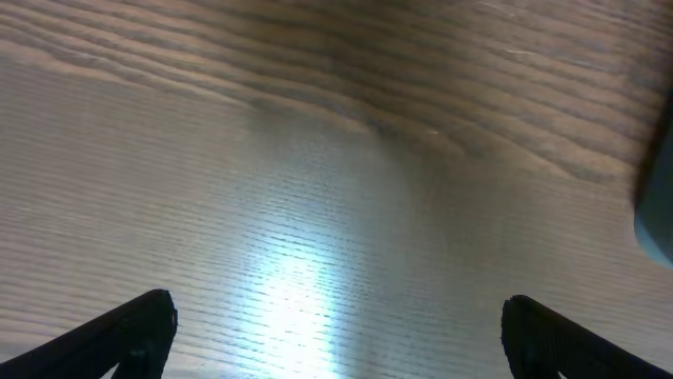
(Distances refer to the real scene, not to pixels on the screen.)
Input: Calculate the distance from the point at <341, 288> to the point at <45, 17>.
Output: 24.8 centimeters.
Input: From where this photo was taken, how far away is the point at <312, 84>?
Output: 21.4 centimeters.
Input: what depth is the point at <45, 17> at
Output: 20.2 centimeters.
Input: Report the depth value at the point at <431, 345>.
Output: 24.4 centimeters.
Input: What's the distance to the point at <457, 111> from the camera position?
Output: 22.0 centimeters.
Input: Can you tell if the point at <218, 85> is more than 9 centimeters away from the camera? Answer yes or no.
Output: Yes.
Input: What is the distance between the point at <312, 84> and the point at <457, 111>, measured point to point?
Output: 9.5 centimeters.
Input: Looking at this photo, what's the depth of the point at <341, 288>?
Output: 23.5 centimeters.
